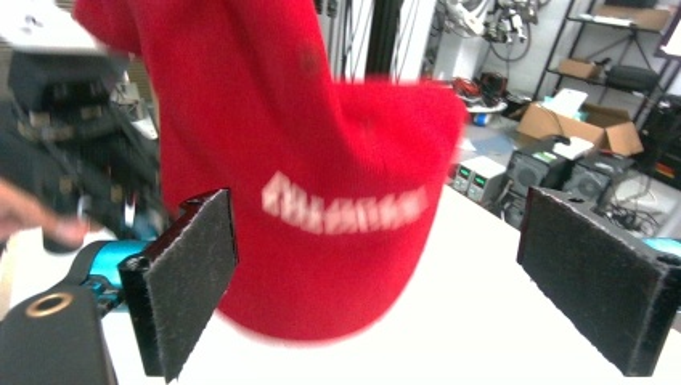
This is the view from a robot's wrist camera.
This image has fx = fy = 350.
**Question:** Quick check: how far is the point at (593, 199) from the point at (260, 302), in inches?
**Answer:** 69.1 in.

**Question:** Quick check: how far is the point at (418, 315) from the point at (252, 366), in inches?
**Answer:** 6.3 in.

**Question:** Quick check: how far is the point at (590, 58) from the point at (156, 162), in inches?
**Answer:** 136.5 in.

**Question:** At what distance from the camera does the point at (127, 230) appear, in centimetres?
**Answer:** 17.4 cm.

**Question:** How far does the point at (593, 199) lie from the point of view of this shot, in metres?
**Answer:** 1.507 m.

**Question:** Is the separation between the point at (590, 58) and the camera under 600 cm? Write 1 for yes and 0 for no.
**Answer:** 1

